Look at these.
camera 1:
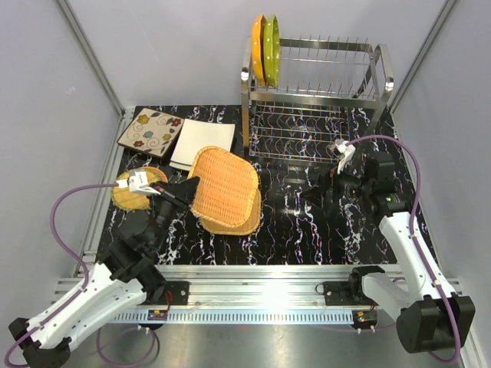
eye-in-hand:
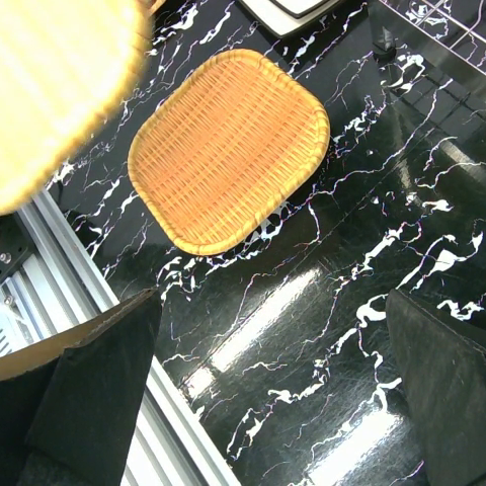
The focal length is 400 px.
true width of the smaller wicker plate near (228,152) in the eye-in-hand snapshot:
20 cm
